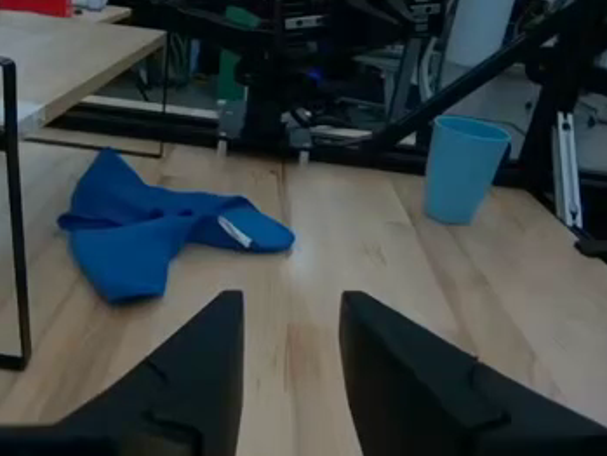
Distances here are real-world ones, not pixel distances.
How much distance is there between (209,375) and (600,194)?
2.482ft

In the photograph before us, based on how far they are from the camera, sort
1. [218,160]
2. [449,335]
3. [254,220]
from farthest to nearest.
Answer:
[218,160], [254,220], [449,335]

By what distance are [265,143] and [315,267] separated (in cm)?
27.4

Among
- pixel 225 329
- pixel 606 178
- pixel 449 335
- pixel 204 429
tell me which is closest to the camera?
pixel 204 429

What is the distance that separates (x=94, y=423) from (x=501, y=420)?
0.043 meters

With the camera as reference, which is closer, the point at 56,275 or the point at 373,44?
the point at 56,275

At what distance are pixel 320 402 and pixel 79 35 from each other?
373 mm

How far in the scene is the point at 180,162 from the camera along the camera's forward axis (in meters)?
0.654

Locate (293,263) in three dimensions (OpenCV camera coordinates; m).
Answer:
(-0.010, 0.031, 0.491)

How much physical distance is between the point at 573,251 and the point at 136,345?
0.470 m

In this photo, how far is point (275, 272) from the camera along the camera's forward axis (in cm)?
47.1

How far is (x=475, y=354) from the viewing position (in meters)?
0.426

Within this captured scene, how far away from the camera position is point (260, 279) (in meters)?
0.458

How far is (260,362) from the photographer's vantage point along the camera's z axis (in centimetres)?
36.8

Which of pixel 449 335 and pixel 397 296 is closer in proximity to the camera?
pixel 449 335

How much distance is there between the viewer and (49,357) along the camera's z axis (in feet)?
1.091

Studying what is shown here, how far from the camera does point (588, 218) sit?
2.407 ft

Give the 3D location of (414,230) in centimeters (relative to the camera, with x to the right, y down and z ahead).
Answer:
(11.3, 0.3, 59.5)

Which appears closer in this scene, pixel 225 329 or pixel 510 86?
pixel 225 329

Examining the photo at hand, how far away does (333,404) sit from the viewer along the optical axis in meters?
0.346

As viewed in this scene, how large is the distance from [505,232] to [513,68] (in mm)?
263

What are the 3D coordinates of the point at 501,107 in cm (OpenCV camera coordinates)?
(25.6, -15.8, 76.0)

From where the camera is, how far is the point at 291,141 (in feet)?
2.321
